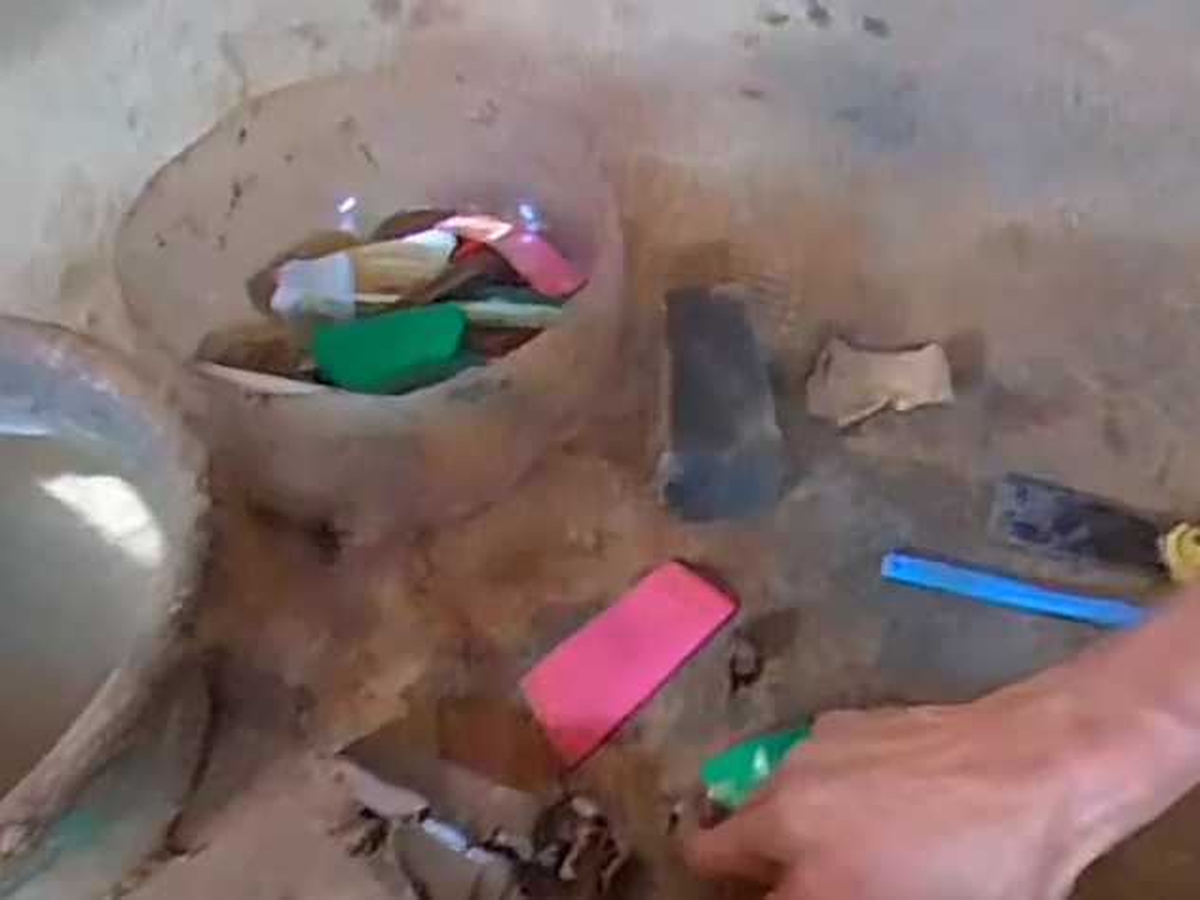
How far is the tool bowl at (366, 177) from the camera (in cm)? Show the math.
Opposite edges: (118, 280), (626, 280)
Physical span ≈ 28.0 cm
Apparent span = 626 − 118 = 508 px
Focal length ≈ 1080 px
Depth = focal length × physical span ÷ apparent span = 1080 × 28.0 ÷ 508 = 59.5 cm
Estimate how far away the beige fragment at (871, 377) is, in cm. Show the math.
Opposite edges: (805, 385), (952, 386)
Physical span ≈ 8.2 cm
Apparent span = √((952 − 805)² + (386 − 385)²) = 147 px
Depth = focal length × physical span ÷ apparent span = 1080 × 8.2 ÷ 147 = 60.2 cm
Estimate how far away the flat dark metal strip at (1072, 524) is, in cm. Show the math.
Opposite edges: (993, 501), (1159, 549)
Physical span ≈ 8.7 cm
Apparent span = √((1159 − 993)² + (549 − 501)²) = 173 px
Depth = focal length × physical span ÷ apparent span = 1080 × 8.7 ÷ 173 = 54.3 cm
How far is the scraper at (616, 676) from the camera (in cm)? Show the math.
Opposite edges: (541, 731), (707, 576)
Physical span ≈ 10.9 cm
Apparent span = √((707 − 541)² + (731 − 576)²) = 227 px
Depth = focal length × physical span ÷ apparent span = 1080 × 10.9 ÷ 227 = 51.9 cm
